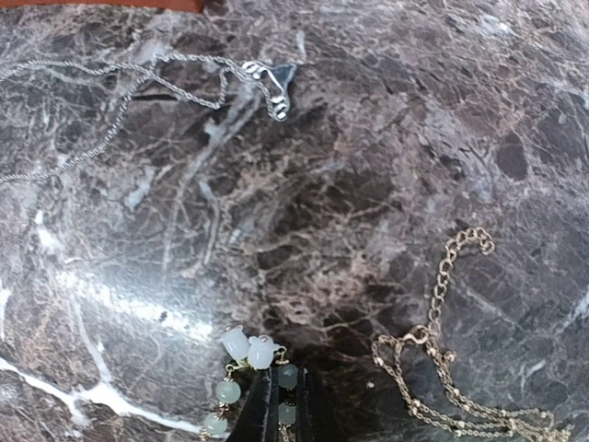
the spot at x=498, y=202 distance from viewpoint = 9.3 cm
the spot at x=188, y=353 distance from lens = 9.7 cm
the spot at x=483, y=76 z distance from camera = 9.1 cm
